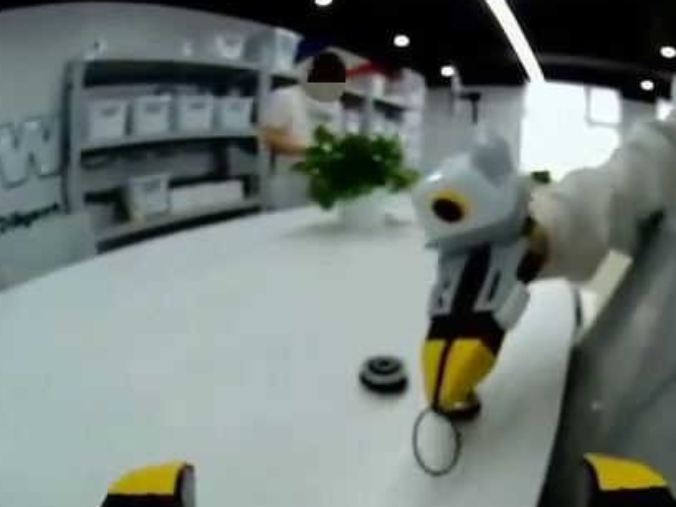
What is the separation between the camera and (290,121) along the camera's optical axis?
163.2 cm

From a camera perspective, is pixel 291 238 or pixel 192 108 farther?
pixel 192 108

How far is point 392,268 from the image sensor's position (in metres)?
0.650

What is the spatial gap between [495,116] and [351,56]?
2369mm

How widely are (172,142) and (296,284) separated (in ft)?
7.360

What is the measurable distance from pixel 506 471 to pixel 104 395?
14.53 inches

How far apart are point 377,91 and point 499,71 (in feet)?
7.888

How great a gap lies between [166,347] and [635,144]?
574 mm

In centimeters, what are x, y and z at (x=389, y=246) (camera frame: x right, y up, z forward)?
(11.8, 1.6, 80.9)

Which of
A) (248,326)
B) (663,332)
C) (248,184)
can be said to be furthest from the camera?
(248,184)

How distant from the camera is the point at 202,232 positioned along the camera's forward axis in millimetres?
1139

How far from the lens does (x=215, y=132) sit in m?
2.269

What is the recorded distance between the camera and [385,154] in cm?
94.4

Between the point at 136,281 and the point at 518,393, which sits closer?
the point at 518,393

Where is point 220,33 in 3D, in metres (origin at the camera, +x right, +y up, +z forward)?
(-0.896, 1.630, 2.129)

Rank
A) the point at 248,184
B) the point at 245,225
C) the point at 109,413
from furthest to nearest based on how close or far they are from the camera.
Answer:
the point at 248,184 > the point at 245,225 > the point at 109,413

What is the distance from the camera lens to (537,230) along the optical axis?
248 mm

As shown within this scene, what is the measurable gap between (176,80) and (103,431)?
9.191 ft

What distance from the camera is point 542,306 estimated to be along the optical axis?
45.3 cm

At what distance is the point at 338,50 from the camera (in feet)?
11.995

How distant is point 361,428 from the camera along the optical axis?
24.5 centimetres

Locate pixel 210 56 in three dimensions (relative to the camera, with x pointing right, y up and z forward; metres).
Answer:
(-0.931, 1.416, 2.121)
